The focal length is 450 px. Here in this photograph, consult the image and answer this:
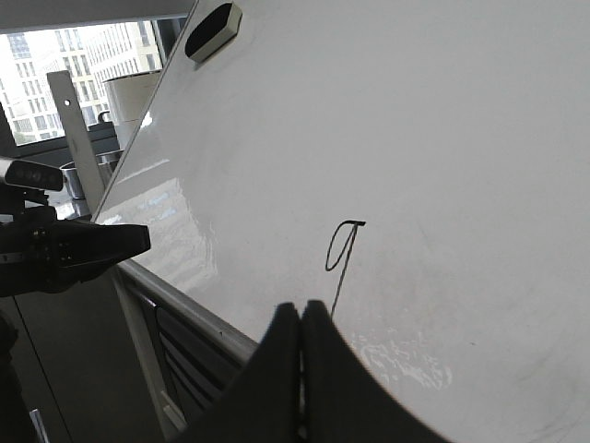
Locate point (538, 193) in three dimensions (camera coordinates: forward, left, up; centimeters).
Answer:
(27.0, -14.2, 1.1)

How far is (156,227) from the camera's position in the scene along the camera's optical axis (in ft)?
2.134

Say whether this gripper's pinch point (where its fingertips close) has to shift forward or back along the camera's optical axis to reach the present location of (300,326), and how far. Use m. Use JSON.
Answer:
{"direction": "back", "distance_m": 0.020}

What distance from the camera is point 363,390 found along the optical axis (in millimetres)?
73

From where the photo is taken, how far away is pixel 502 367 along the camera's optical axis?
0.249m

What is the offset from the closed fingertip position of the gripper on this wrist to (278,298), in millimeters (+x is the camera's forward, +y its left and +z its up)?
(281, 18, -45)

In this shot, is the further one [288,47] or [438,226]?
[288,47]

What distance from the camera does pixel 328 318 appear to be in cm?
9.9

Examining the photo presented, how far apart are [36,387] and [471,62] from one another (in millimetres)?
1189

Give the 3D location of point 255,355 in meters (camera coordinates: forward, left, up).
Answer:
(0.086, 0.008, -0.027)

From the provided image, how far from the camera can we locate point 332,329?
9.3 centimetres

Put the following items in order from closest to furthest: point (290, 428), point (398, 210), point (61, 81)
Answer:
1. point (290, 428)
2. point (398, 210)
3. point (61, 81)

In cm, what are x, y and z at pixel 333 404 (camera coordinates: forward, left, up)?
(6.9, -0.5, -2.9)

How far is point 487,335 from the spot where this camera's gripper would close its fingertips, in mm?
183

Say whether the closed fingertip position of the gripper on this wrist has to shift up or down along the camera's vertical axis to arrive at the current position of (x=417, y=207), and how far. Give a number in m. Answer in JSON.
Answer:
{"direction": "up", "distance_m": 0.035}

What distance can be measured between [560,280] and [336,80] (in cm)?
29.4

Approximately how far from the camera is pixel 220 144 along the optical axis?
1.975 feet

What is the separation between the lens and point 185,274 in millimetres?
540

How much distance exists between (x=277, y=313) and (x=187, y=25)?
0.938 meters

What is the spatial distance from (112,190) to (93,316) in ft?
1.402

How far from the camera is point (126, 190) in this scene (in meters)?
0.800

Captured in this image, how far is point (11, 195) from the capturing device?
396 millimetres

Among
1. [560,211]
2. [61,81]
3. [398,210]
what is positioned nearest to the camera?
[560,211]

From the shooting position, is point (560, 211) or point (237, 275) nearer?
point (560, 211)

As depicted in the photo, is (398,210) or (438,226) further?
(398,210)

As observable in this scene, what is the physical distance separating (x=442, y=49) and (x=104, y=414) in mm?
1221

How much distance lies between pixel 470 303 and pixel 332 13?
0.379 meters
